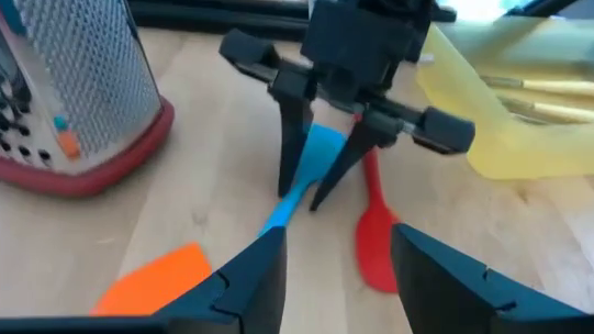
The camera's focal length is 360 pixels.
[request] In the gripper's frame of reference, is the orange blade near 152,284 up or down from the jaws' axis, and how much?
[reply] Go 3.1 inches down.
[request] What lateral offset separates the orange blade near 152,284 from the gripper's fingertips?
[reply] Just about 4.0 inches to the left.
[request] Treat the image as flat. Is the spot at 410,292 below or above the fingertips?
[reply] The spot at 410,292 appears below the fingertips in the image.
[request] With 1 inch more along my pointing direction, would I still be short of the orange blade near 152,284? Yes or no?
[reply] Yes.
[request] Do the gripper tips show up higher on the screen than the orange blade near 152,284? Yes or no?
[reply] Yes.
